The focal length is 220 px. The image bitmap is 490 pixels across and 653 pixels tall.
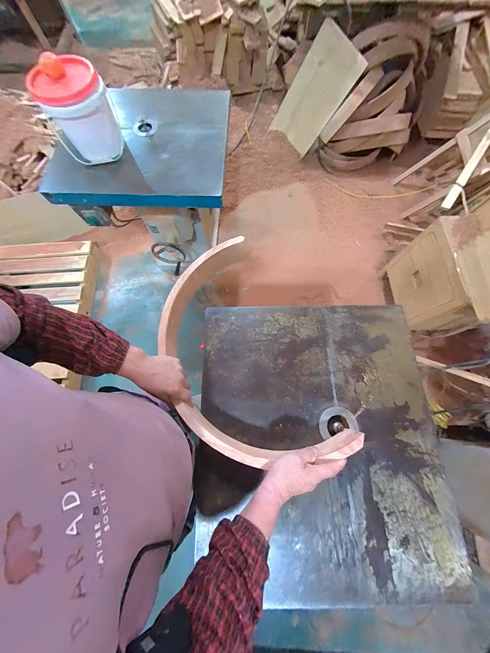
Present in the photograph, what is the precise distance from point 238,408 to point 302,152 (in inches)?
85.15

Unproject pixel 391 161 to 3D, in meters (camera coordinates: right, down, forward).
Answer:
(1.305, -1.471, 1.916)

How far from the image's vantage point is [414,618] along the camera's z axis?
1042 millimetres

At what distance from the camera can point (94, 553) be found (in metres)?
0.169

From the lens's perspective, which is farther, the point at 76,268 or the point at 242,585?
the point at 76,268

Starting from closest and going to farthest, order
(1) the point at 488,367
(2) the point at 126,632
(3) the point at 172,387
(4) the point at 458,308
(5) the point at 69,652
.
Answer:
(5) the point at 69,652 → (2) the point at 126,632 → (3) the point at 172,387 → (4) the point at 458,308 → (1) the point at 488,367

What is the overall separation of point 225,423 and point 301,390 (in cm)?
20.7

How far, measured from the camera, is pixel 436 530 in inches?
18.12

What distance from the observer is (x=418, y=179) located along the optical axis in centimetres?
185.3

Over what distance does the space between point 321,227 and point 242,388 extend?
165.0cm

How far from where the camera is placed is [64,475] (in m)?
0.174

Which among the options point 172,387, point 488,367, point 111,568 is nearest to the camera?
point 111,568

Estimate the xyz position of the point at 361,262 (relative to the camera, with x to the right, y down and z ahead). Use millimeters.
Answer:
(874, -478, 1614)

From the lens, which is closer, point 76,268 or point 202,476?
point 202,476

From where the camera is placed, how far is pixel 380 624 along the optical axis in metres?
1.069

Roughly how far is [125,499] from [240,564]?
20.3cm

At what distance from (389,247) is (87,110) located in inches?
71.47

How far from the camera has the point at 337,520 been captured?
466 millimetres

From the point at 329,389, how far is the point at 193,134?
1.099m

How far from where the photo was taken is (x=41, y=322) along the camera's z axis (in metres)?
0.332

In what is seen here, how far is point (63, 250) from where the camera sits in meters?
1.399

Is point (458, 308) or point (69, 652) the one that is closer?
point (69, 652)

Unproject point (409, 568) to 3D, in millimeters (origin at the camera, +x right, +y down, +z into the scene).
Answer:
(337, 495, 440)
